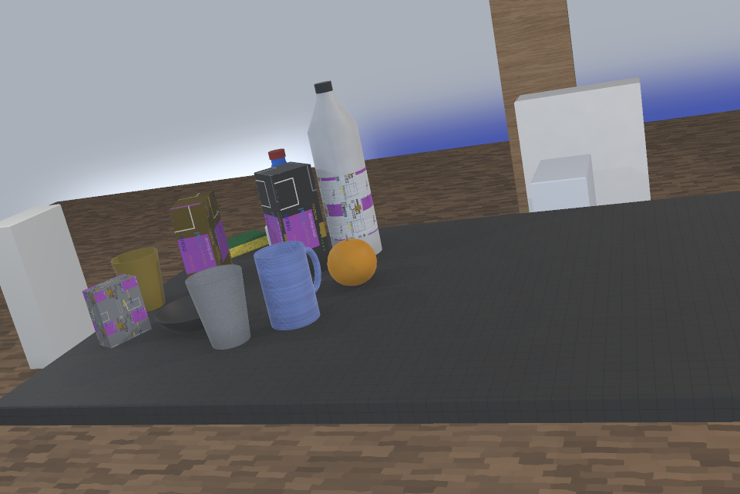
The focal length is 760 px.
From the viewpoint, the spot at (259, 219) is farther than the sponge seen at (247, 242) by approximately eleven feet.
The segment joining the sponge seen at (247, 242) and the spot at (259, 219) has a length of eleven feet.
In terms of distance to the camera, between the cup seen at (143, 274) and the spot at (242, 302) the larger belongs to the cup seen at (143, 274).
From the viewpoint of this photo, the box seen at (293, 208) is four feet away.
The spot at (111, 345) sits four feet from the camera.
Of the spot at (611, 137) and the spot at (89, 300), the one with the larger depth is the spot at (611, 137).
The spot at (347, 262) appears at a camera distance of four feet.
